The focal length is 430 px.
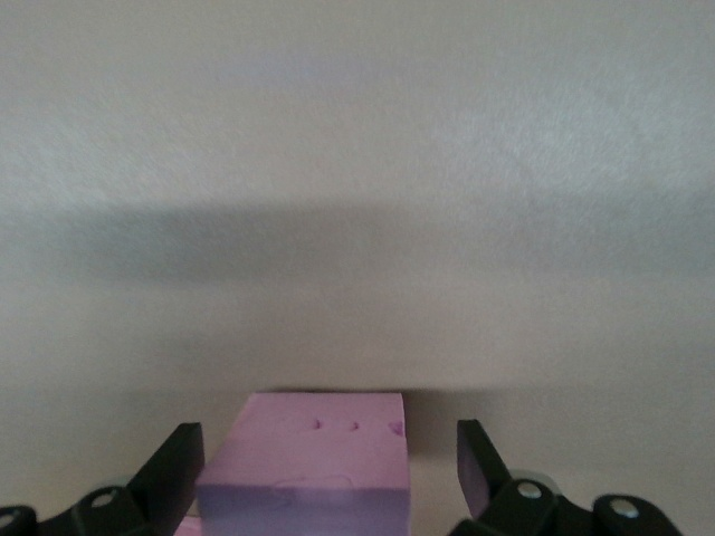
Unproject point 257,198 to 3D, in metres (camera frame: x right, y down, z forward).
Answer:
(-0.039, -0.027, 0.166)

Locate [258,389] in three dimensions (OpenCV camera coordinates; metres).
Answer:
(-0.042, 0.050, 0.179)

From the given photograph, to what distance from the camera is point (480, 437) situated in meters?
0.134

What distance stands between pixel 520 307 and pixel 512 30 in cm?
10.0

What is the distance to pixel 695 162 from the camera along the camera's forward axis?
15.4 centimetres

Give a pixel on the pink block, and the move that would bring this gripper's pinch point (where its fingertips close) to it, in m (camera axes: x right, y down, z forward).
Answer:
(307, 469), offset (-0.005, 0.000, -0.035)

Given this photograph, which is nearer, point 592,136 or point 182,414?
point 592,136

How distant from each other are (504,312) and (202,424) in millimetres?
134

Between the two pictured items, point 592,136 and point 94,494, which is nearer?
point 94,494

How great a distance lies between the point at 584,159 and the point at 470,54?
0.056 meters

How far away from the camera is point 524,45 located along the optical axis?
0.495 feet

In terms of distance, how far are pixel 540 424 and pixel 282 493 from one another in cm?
10.9

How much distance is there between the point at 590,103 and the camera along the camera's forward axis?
153mm

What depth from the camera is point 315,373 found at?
6.93 inches

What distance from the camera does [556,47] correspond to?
15.0 cm

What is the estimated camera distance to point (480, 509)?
118 millimetres

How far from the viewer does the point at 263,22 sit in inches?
6.11

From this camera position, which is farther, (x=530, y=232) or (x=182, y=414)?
(x=182, y=414)
